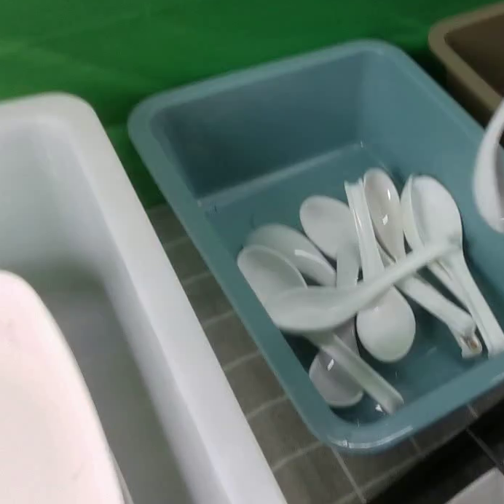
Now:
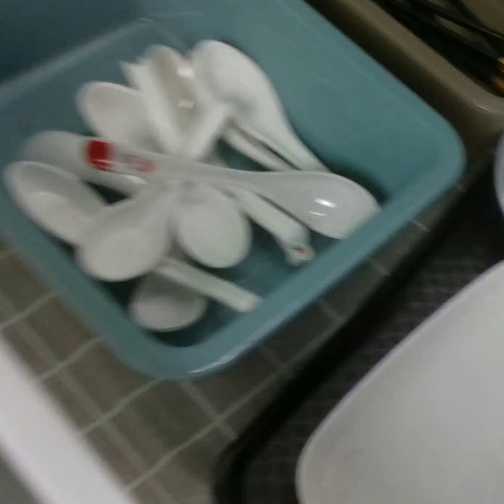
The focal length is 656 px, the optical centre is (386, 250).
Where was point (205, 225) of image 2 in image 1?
[380, 323]
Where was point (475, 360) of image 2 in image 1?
out of view
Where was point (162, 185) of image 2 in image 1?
[348, 283]
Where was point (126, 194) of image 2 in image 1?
[316, 287]
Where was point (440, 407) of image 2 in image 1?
out of view
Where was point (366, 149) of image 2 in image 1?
out of view
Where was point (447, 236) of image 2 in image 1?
out of view
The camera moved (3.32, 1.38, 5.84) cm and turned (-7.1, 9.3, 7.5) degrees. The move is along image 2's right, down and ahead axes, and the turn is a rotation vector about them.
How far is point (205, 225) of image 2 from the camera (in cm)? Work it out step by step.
Same point in image 1: (380, 323)
Lens distortion: small
Corrected for the turn = (380, 323) rotated by (7.1, -9.3, -7.5) degrees = (277, 249)
Parallax in x = 277 - 205 = 72 px
Pixels from centre = 277 - 386 = -109 px
Depth = (focal length · move right - pixels from centre · move ahead) / parallax = (656 · 3.32 - (-109) · 5.84) / 72 = (2177.92 - (-636.56)) / 72 = 2814.48 / 72 = 39.1 cm
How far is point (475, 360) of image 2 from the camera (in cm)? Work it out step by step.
Same point in image 1: out of view, so can't triangulate
Depth ≈ 39.6 cm
